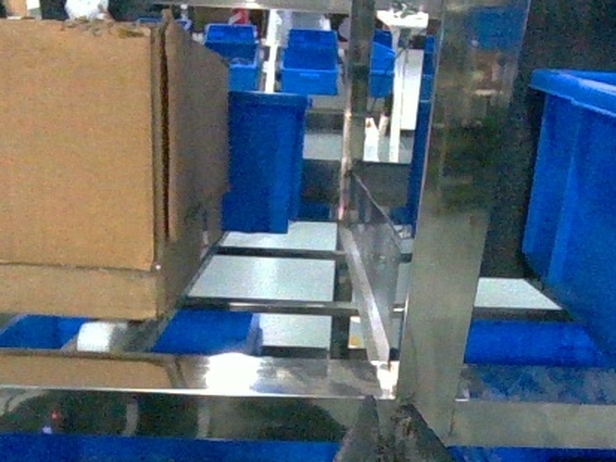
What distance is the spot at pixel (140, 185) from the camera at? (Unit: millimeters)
386

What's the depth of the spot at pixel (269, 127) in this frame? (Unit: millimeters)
746

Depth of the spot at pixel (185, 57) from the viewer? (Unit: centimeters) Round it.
43

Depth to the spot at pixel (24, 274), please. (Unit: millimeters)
406

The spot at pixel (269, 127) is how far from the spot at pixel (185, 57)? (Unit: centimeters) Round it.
32

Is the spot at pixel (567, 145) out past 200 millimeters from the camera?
Yes

